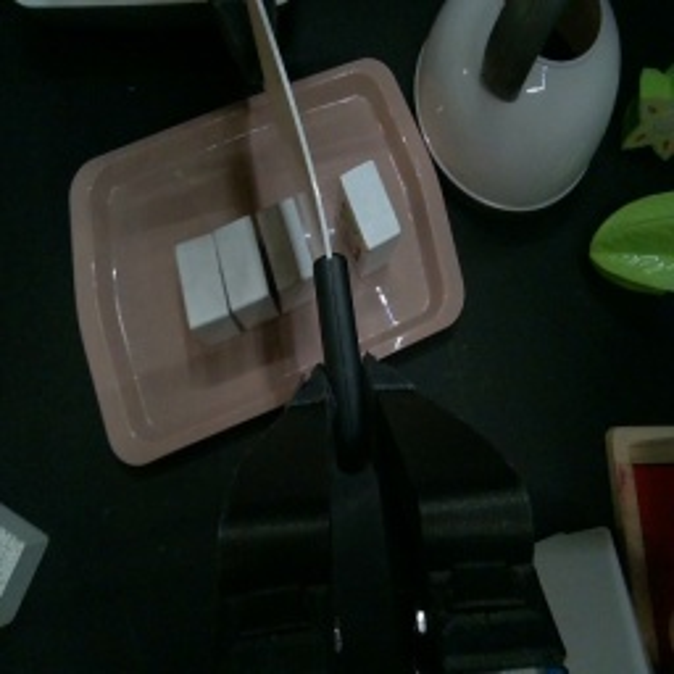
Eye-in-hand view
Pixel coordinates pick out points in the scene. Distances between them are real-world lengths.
**Question:** The point at (53,480) is how far from the point at (604,585)? Spell it out.
**Answer:** thirty centimetres

**Question:** Please tell me the depth of the dark handle @ (517,53) as seen from the camera. Spell it out.
**Answer:** twenty-one centimetres

**Question:** how about the point at (383,135), is it farther than 70 centimetres from the camera
**Answer:** nope

**Question:** Looking at this photo, would you say the point at (567,491) is nearer to the camera than the point at (604,585)?
**Answer:** nope

**Question:** I want to know how far the point at (53,480) is from the camera. Spell it out.
**Answer:** twenty-four centimetres

**Question:** what depth is the point at (612,132) at
Spell it out.
**Answer:** thirty-one centimetres

**Question:** Quick one: depth of the point at (6,206)? Spell it out.
**Answer:** twenty-seven centimetres

**Question:** Depth reading at the point at (551,369)? Spell it out.
**Answer:** twenty-seven centimetres

